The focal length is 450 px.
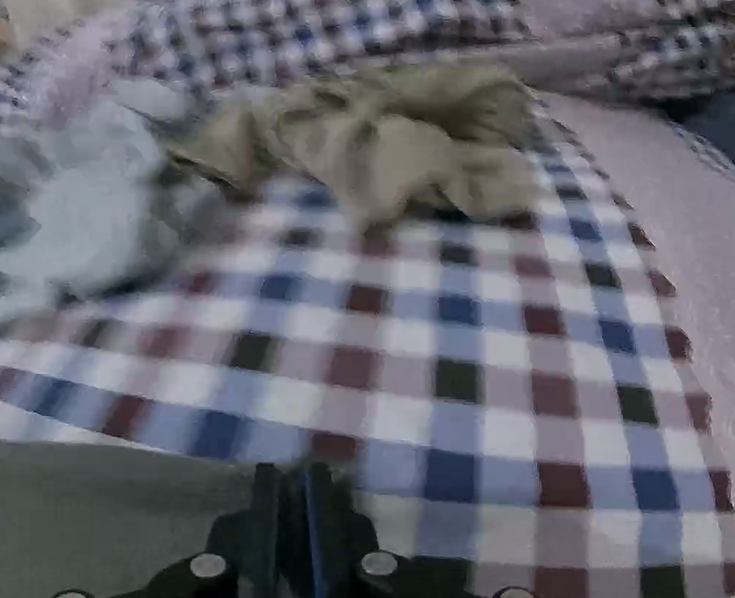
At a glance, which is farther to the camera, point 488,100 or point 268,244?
point 488,100

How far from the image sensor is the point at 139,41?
1.899 feet

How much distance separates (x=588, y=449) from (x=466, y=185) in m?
0.18

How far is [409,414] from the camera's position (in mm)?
193

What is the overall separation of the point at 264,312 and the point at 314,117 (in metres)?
0.17

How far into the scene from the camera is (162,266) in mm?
270

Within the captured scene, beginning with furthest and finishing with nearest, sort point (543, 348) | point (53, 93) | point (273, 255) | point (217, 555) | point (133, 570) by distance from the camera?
point (53, 93) > point (273, 255) > point (543, 348) > point (133, 570) > point (217, 555)

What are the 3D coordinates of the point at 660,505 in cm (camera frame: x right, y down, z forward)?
(13.7, 8.4, 15.4)

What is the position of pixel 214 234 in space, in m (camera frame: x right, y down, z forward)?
(-0.105, -0.047, 0.299)

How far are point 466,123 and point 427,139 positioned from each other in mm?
133

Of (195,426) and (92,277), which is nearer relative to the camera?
(195,426)

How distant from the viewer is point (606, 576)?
134mm

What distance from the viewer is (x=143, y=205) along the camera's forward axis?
0.902 feet

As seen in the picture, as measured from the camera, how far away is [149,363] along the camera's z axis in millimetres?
208

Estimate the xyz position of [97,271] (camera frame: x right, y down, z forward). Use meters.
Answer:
(-0.169, -0.022, 0.248)

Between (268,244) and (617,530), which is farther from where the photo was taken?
(268,244)

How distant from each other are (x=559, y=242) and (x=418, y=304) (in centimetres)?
12.5

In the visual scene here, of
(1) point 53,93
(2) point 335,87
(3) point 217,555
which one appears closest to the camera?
(3) point 217,555

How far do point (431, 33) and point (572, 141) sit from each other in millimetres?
249

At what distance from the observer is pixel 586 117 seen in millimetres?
538

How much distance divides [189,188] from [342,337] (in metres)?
0.17

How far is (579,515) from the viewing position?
15.6 cm

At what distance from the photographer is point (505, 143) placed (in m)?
0.40
